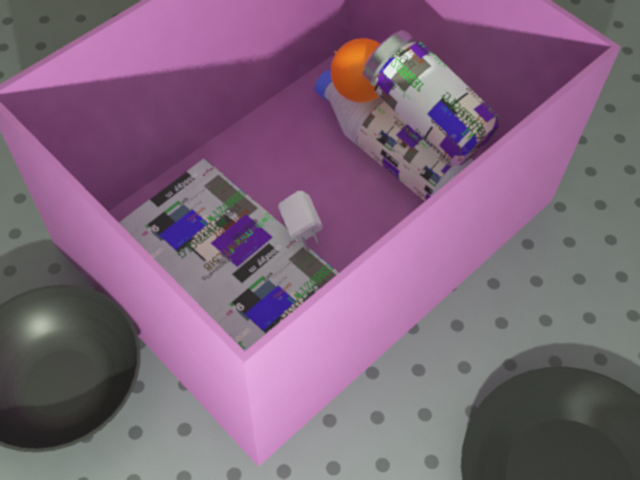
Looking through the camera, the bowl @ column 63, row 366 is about seventy-six centimetres away.
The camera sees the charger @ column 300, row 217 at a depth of seventy-nine centimetres.
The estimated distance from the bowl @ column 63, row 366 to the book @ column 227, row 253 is eighteen centimetres.
